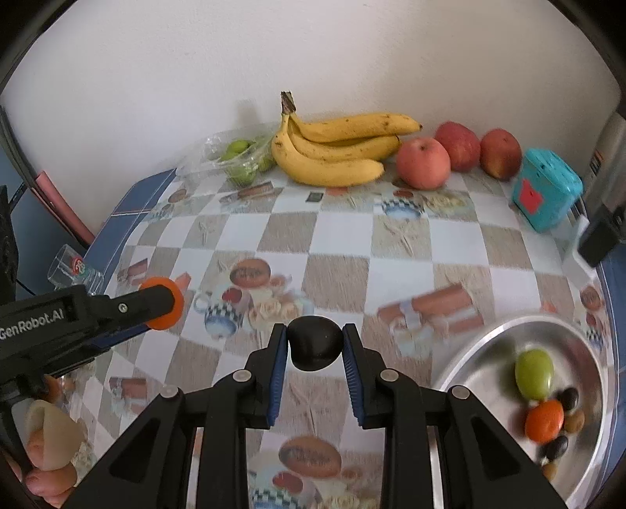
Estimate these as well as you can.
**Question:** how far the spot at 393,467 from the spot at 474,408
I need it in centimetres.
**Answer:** My estimate is 3.6 centimetres.

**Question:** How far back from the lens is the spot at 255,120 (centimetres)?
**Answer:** Close to 39.3 centimetres.

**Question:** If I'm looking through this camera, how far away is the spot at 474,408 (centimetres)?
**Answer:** I'd say 5.5 centimetres.

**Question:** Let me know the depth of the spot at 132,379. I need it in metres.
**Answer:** That's 0.222 metres.

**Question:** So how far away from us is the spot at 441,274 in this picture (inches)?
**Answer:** Looks like 8.5 inches.

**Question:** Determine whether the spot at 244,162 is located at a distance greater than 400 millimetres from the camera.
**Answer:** no

